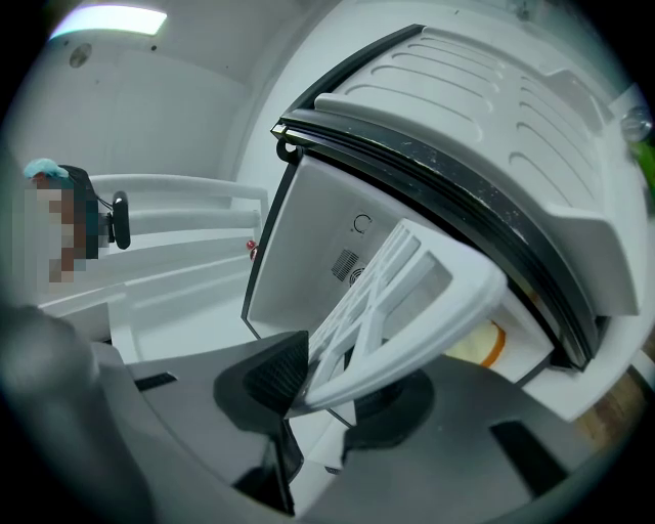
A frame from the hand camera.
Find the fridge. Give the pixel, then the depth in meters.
[338, 256], 0.419 metres
